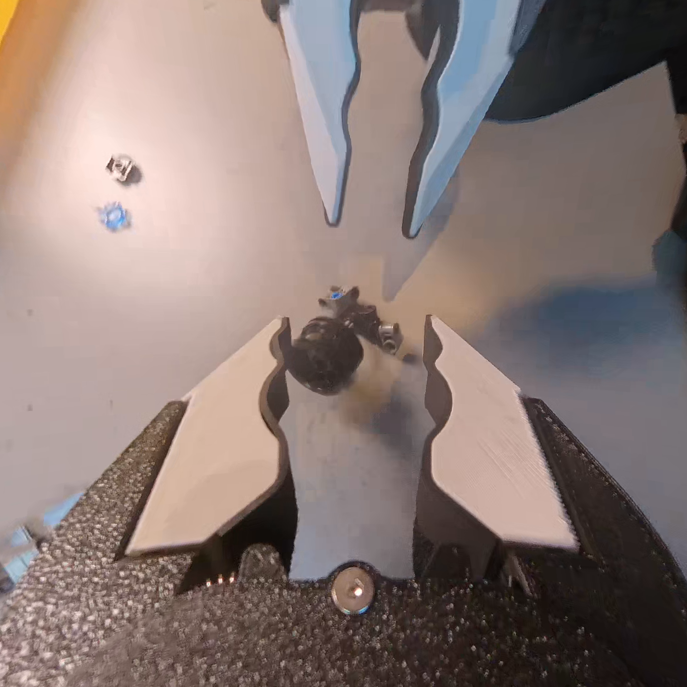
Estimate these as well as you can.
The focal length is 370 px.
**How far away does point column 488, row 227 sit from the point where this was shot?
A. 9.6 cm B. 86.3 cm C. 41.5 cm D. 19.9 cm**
D. 19.9 cm

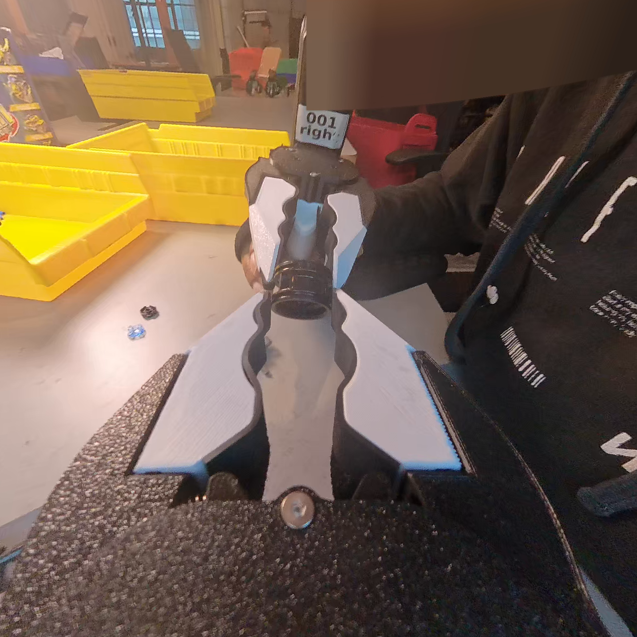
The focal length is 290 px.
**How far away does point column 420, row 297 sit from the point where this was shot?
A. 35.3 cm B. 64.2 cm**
A. 35.3 cm

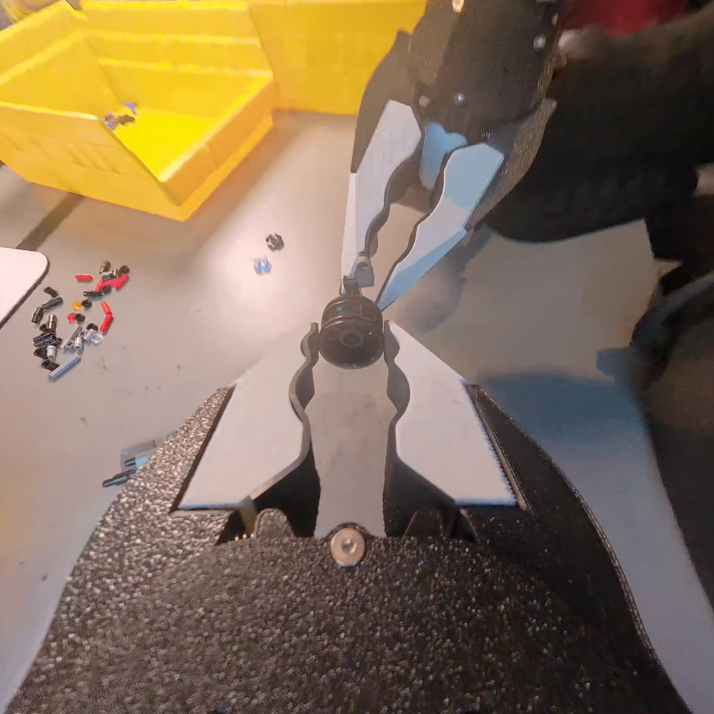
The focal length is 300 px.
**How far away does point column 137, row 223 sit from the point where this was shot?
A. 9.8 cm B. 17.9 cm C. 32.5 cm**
C. 32.5 cm

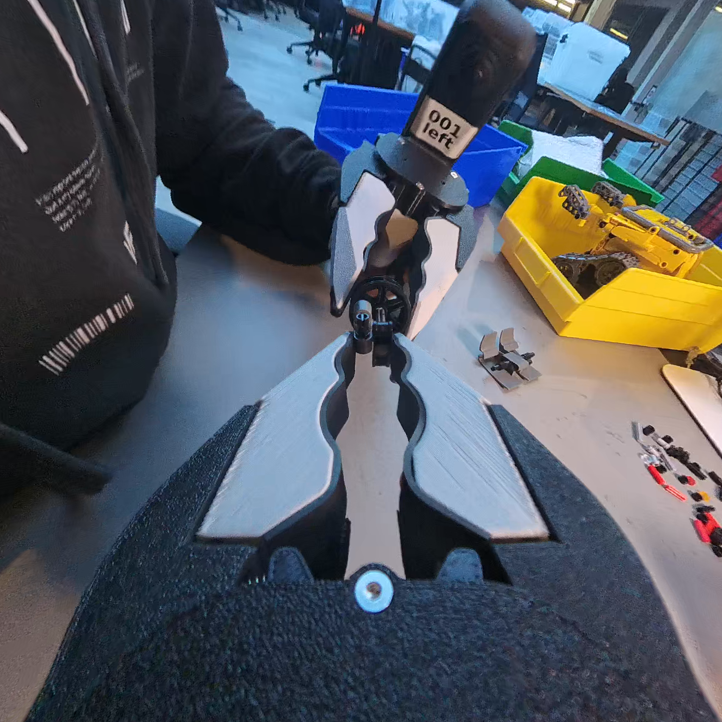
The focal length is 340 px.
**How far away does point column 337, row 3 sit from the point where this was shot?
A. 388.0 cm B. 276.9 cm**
B. 276.9 cm

